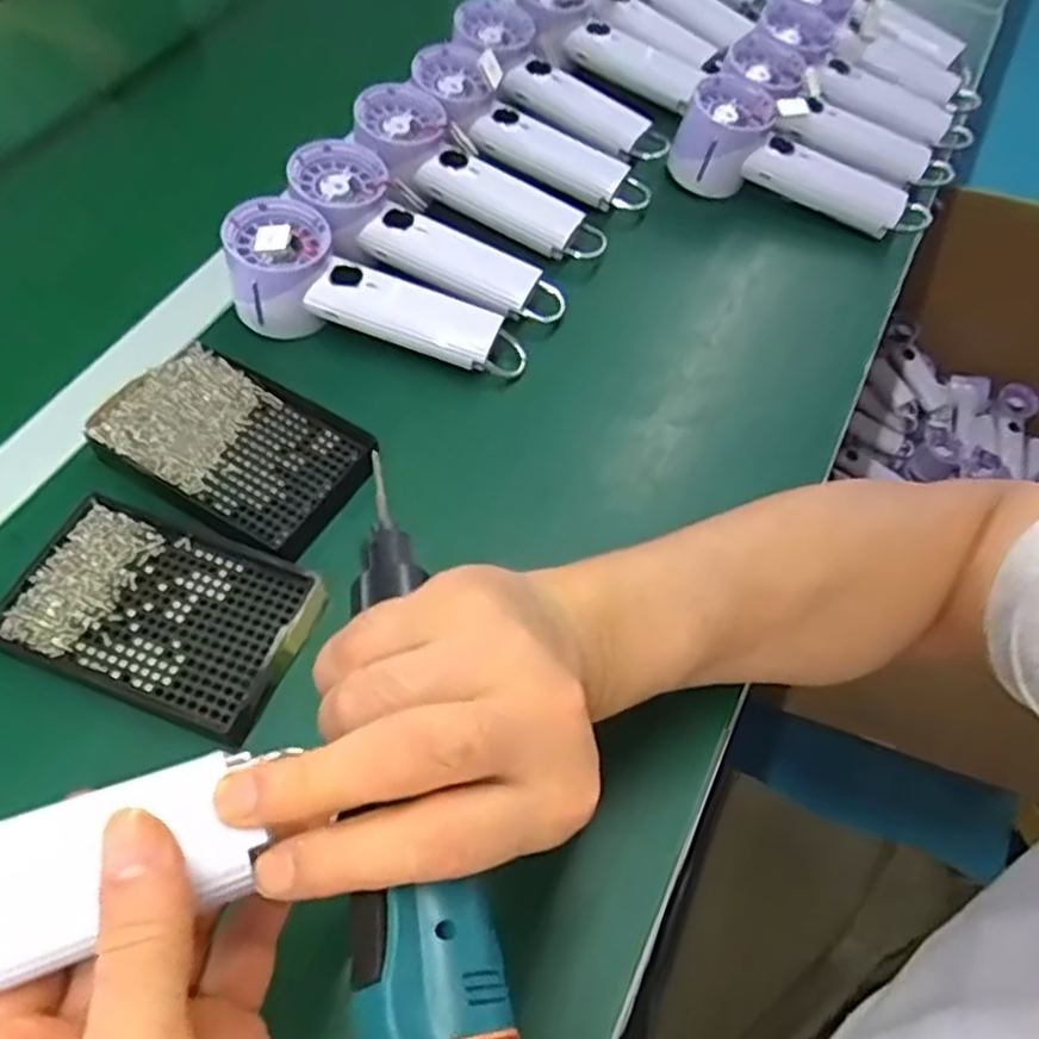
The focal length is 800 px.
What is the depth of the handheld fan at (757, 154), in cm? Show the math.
Edges: (680, 121), (909, 208)
True size ≈ 18.2 cm
Apparent size = √((909 − 680)² + (208 − 121)²) = 245 px
Depth = focal length × true size ÷ apparent size = 800 × 18.2 ÷ 245 = 59.4 cm
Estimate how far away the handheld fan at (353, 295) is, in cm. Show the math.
Edges: (226, 214), (515, 380)
True size ≈ 21.3 cm
Apparent size = √((515 − 226)² + (380 − 214)²) = 333 px
Depth = focal length × true size ÷ apparent size = 800 × 21.3 ÷ 333 = 51.2 cm
